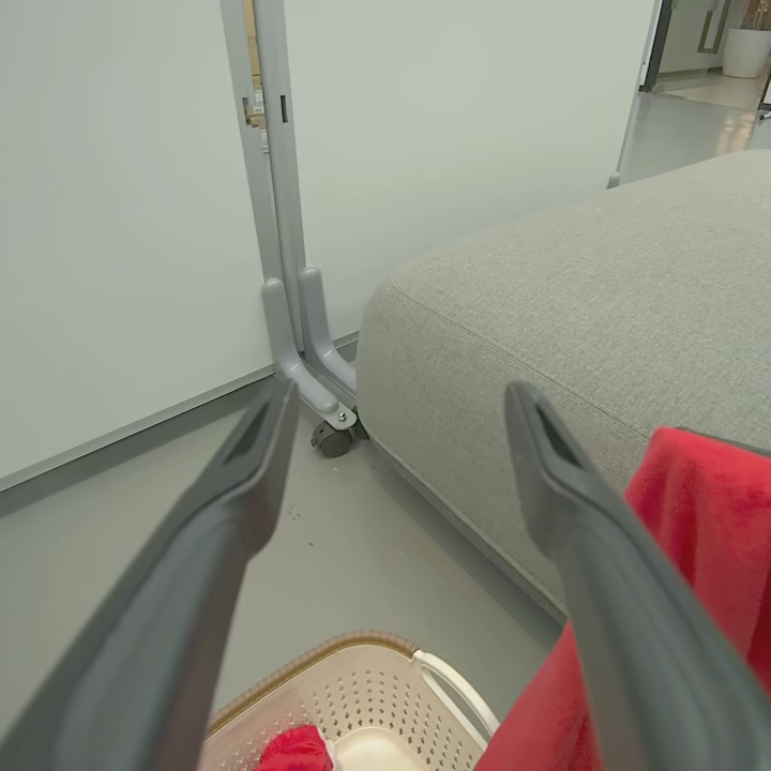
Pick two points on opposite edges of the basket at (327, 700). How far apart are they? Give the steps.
Physical span ≈ 19.9 cm
Edge pixels: (232, 700), (484, 700)
Span in pixels = 484 − 232 = 252 px
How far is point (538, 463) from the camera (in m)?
0.083
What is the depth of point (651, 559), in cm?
6.6
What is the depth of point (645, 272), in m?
0.565
